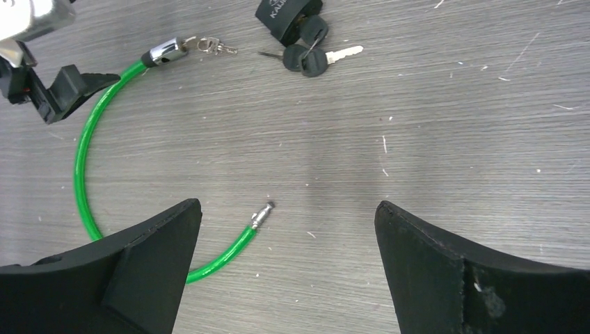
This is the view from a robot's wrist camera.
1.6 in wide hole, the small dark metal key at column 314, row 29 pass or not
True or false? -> True.
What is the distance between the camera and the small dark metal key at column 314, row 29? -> 29 cm or so.
